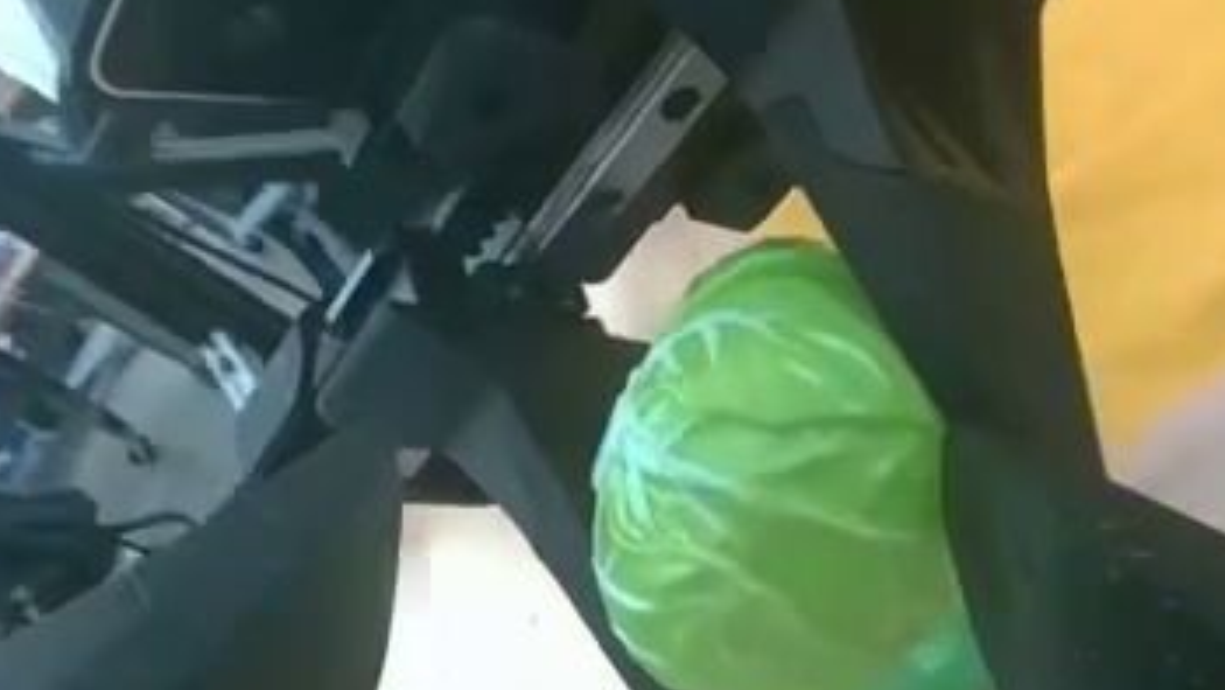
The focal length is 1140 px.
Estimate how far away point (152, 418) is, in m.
4.212
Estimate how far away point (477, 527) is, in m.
0.508
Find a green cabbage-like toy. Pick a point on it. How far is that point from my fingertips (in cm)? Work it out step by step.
Where the fingertips would meet: at (703, 479), depth ≈ 10.9 cm
Green cabbage-like toy: at (764, 478), depth ≈ 11.4 cm
Forward = object depth - fingertip depth = 11.4 - 10.9 = 0.5 cm
Right of the fingertips ≈ 0.7 cm
Down from the fingertips ≈ 0.1 cm
Total distance = sqrt(forward^2 + right^2 + down^2) = sqrt(0.5^2 + 0.7^2 + 0.1^2) = 0.9 cm
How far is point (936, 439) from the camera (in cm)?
11.5
